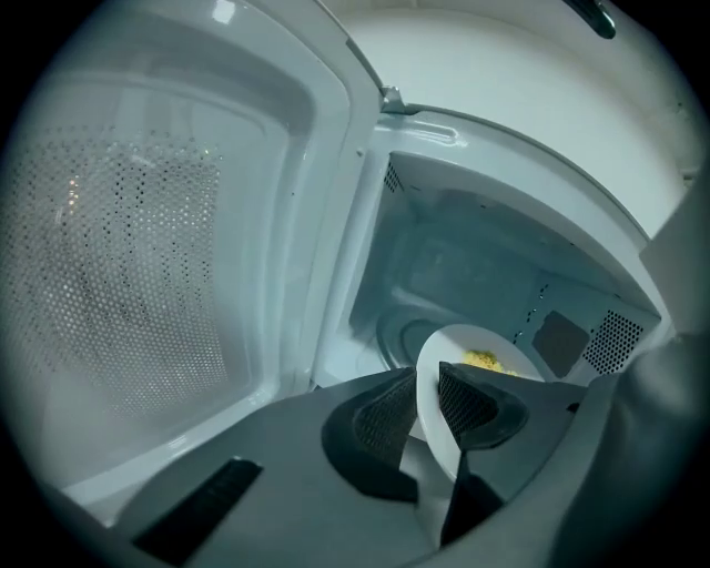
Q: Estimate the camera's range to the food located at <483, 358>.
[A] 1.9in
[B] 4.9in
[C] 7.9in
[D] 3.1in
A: [B] 4.9in
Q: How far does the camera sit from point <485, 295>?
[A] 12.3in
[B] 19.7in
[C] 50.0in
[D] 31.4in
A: [A] 12.3in
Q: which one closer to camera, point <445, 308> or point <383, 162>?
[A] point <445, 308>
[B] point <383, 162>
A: [B] point <383, 162>
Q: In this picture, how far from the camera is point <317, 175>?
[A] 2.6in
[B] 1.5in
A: [A] 2.6in
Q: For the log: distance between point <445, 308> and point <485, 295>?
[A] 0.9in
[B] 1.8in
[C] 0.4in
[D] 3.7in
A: [D] 3.7in
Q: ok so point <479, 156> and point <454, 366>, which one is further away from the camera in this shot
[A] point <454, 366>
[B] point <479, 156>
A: [A] point <454, 366>
